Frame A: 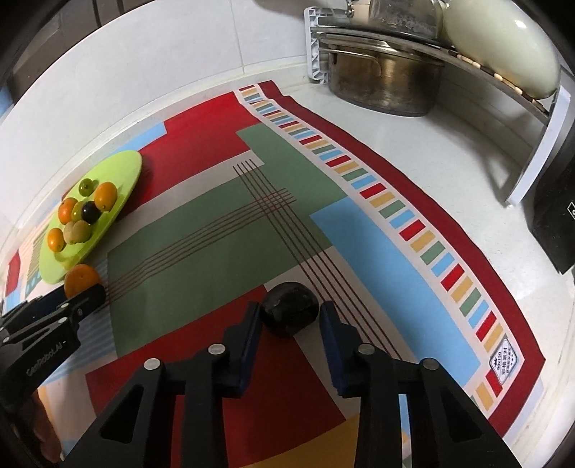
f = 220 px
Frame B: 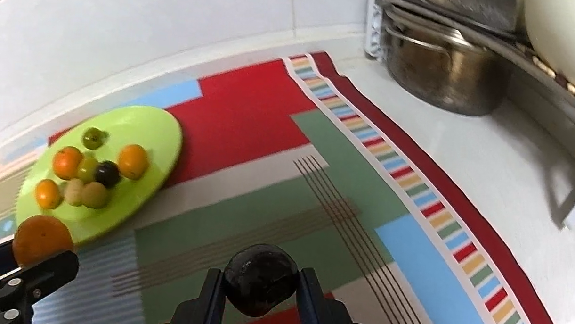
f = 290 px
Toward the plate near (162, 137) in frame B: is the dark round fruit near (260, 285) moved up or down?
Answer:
up
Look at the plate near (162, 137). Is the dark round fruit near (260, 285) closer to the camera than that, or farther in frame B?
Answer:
closer
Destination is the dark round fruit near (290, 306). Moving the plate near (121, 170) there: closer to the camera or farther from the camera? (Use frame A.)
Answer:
closer
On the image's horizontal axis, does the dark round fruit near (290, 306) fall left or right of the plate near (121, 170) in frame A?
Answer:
right
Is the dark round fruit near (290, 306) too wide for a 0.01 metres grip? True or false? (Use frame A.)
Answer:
true
